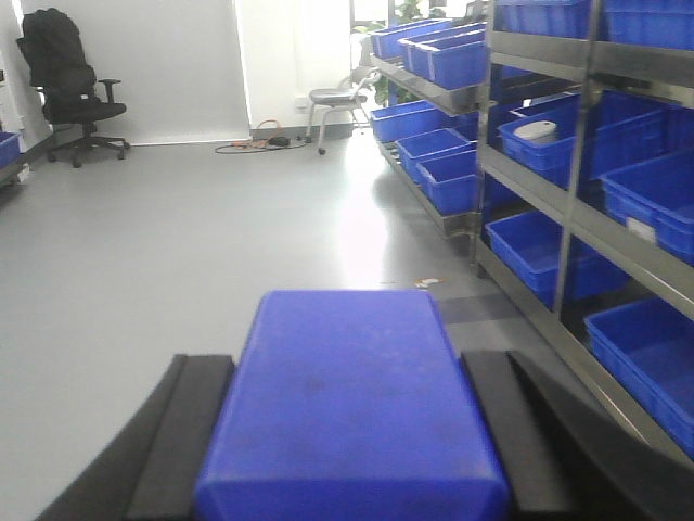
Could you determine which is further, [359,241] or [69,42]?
[69,42]

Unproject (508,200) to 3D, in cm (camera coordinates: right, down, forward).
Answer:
(65.6, -17.1, 219.2)

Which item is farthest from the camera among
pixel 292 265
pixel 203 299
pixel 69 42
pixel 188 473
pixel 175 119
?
pixel 175 119

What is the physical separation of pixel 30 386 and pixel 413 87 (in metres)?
1.96

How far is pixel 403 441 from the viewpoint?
0.265 feet

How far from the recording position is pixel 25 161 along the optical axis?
359.2 centimetres

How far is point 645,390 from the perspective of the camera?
1233 mm

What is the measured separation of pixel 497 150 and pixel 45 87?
3.50 m

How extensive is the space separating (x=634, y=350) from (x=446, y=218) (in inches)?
38.39

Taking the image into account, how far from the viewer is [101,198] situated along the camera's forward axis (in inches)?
131.02

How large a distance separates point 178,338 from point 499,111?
55.79 inches

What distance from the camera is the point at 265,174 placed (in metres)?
3.69

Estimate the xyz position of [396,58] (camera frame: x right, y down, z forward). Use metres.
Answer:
(0.301, -1.116, 3.269)

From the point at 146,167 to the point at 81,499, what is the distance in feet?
13.65

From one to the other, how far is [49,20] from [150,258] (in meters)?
2.51

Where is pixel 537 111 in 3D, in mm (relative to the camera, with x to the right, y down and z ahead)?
(737, -507, 2090)

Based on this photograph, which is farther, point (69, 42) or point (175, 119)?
point (175, 119)

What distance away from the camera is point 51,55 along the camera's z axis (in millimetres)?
3936

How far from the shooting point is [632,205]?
1.22 metres

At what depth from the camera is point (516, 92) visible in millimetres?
2024

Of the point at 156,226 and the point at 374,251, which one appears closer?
the point at 374,251

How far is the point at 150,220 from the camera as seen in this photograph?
294.0 cm

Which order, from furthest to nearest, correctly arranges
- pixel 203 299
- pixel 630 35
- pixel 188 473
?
pixel 203 299 > pixel 630 35 > pixel 188 473
